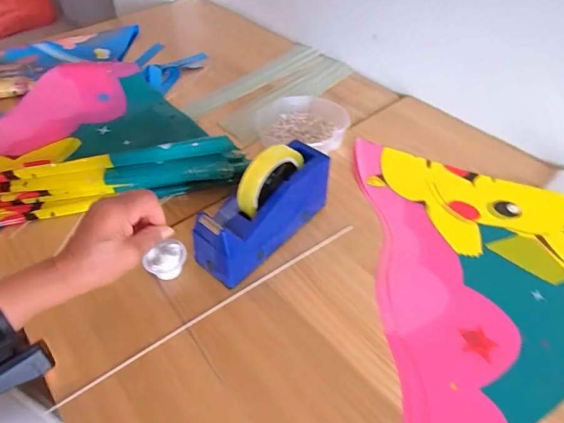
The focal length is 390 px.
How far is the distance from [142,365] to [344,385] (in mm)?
220

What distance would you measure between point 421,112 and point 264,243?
477 mm

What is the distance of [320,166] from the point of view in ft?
1.72

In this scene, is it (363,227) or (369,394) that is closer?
(369,394)

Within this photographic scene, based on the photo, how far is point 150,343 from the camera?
436 millimetres

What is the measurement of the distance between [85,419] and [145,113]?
1.839 ft

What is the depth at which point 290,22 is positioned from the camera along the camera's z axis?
187.0 centimetres

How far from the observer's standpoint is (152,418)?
15.71 inches

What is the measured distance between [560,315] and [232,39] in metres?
1.04

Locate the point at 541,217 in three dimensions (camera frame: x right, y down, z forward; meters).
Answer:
(0.376, 0.008, 0.592)

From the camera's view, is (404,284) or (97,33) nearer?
(404,284)

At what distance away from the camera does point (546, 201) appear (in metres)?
0.61

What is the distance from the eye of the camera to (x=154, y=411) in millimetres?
403

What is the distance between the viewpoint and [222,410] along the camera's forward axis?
1.340 ft

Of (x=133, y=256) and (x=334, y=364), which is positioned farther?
(x=334, y=364)

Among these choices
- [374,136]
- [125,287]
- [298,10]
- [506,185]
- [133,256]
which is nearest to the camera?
[133,256]

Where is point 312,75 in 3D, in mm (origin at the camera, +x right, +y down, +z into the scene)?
(67, -301, 872)

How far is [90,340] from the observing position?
1.408ft

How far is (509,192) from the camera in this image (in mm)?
627

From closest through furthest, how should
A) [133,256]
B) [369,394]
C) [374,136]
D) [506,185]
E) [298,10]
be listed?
[133,256], [369,394], [506,185], [374,136], [298,10]

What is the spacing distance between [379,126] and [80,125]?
563mm

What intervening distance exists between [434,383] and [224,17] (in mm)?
1125

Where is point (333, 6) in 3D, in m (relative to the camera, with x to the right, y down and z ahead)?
(0.227, -0.922, 1.776)
